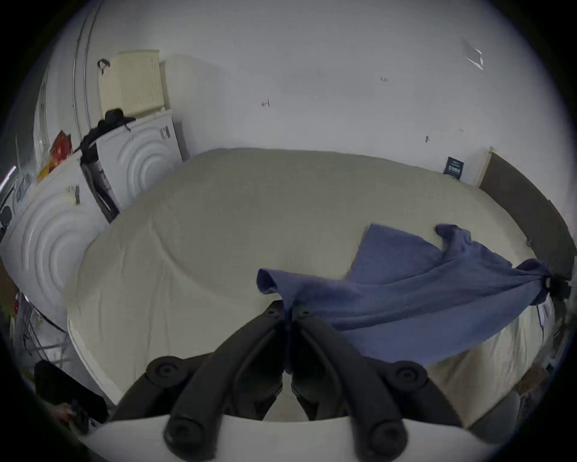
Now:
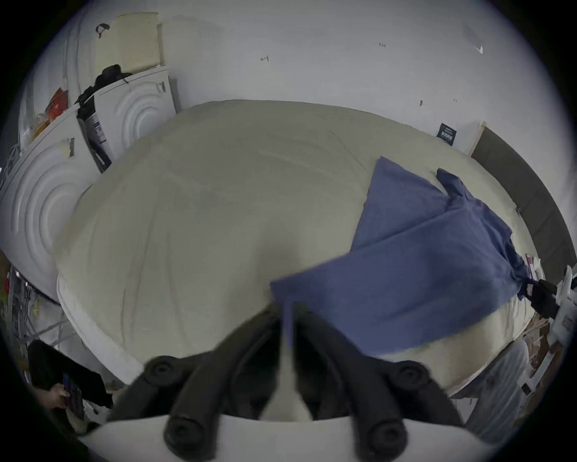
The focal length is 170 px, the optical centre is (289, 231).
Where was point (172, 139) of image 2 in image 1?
[172, 203]
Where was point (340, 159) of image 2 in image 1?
[331, 246]
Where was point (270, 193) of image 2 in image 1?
[253, 299]
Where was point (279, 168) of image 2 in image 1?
[265, 265]
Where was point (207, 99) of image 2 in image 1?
[212, 146]
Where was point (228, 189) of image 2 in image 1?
[215, 290]
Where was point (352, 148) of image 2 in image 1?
[347, 224]
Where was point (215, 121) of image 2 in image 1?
[214, 182]
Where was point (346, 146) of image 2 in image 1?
[341, 222]
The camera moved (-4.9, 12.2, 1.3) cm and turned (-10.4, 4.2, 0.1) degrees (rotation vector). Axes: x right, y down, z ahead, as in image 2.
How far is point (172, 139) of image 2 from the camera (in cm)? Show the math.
In image 1: (172, 203)
Lens distortion: too large to triangulate
Depth ≈ 42.0 cm
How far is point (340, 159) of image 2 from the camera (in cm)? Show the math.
In image 1: (331, 246)
Lens distortion: too large to triangulate
Depth ≈ 33.8 cm
